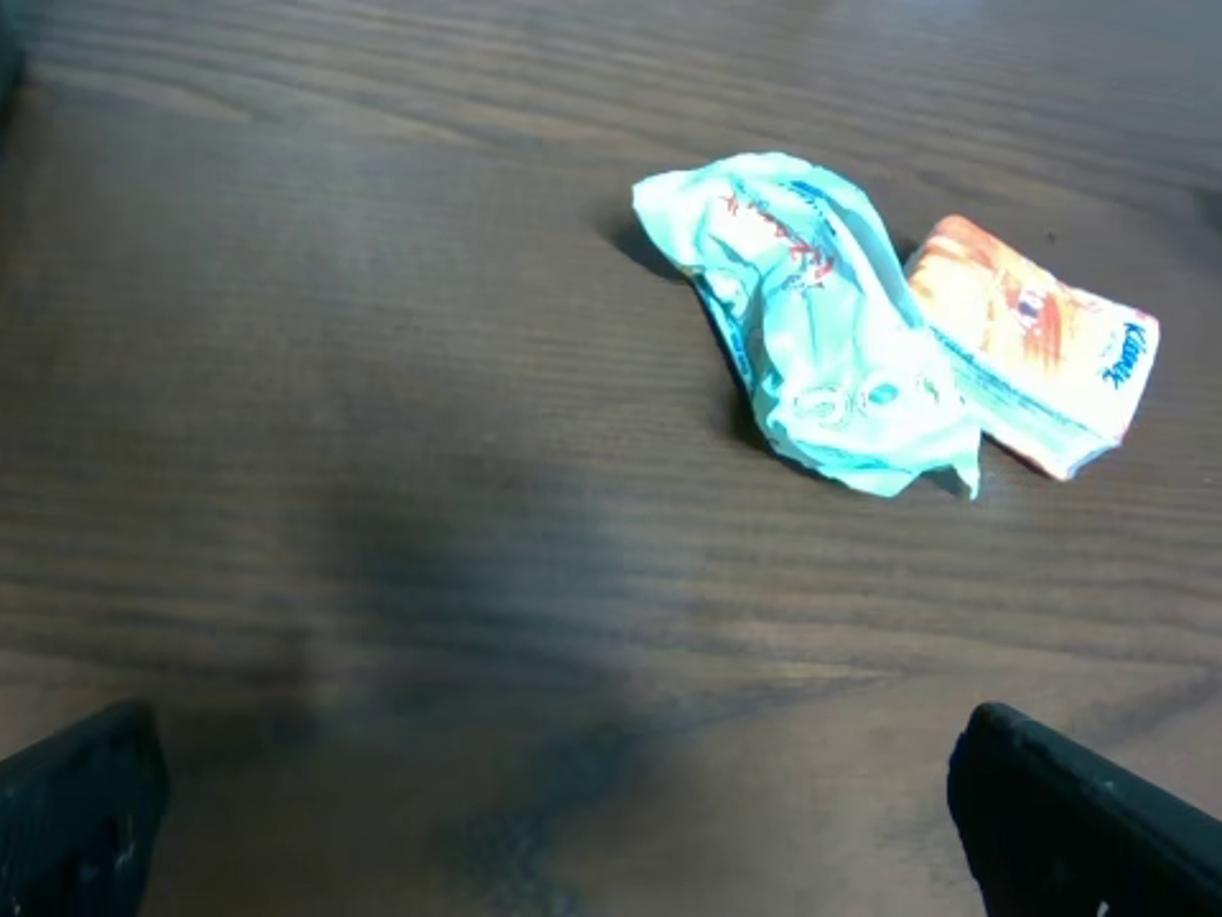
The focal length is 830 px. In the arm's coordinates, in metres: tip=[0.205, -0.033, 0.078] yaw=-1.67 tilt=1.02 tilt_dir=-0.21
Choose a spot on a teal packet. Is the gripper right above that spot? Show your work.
Teal packet: at (759, 220)
Where the gripper would land: (462, 843)
Error right in the image: about 0.067 m
Error up in the image: about 0.153 m
Image right, in the arm's axes = (cos(yaw), sin(yaw)) = (cos(-1.67), sin(-1.67)) = (-0.099, -0.995)
Image up, in the arm's axes = (-sin(yaw), cos(yaw)) = (0.995, -0.099)
Move = error right * image right + error up * image up = 0.067 * (-0.099, -0.995) + 0.153 * (0.995, -0.099) = (0.146, -0.082) m
Target = tip + move = (0.205, -0.033) + (0.146, -0.082) = (0.351, -0.115) m
Length of the move = sqrt(0.146^2 + (-0.082)^2) = 0.167 m
Lined up (within 0.02 m)? 0.167 >= 0.02, so no
